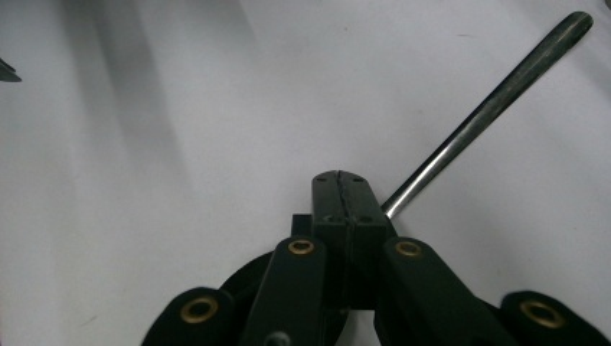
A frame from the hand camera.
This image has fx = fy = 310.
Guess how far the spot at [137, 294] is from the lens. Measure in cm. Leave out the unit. 10.9
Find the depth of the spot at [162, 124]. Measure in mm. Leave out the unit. 131
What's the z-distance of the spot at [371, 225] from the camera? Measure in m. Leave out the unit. 0.071
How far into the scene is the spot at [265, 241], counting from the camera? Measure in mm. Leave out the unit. 111
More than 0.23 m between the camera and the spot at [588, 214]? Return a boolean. False
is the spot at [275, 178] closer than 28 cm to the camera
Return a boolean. True
